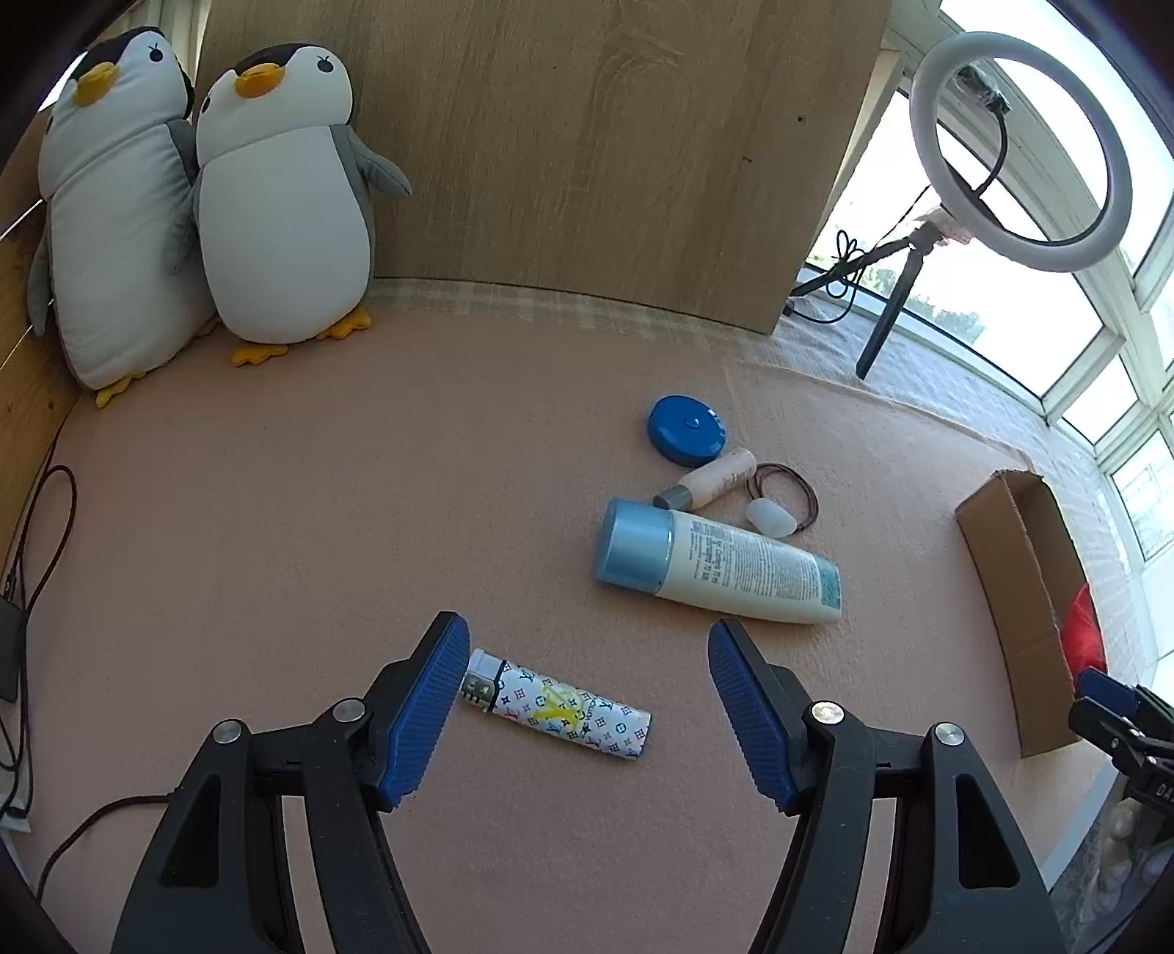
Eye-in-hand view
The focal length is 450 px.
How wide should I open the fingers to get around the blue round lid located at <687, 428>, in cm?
Somewhere near 5.0 centimeters.
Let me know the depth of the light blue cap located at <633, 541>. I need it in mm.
I'd estimate 201 millimeters.
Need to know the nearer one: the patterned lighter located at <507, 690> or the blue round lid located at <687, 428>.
The nearer one is the patterned lighter.
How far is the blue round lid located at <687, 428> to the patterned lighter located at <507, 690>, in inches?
roughly 7.2 inches
